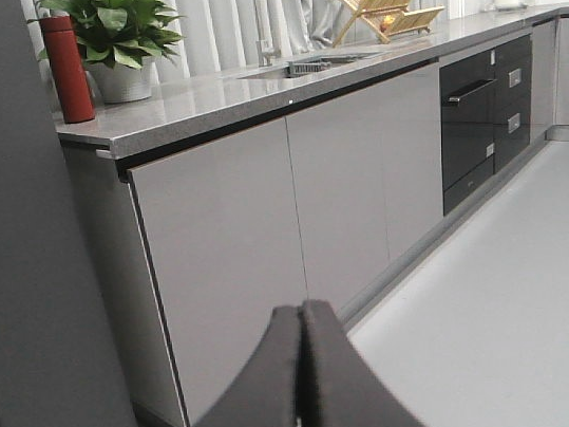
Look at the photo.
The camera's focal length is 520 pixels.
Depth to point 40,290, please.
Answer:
87.8 centimeters.
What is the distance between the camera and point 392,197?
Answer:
187.6 centimeters.
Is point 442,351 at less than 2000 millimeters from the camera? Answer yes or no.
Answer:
Yes.
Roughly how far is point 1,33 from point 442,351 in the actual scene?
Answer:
129.0 centimeters.
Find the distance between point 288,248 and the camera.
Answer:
141.6 centimeters.
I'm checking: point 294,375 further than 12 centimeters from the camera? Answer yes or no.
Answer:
No.
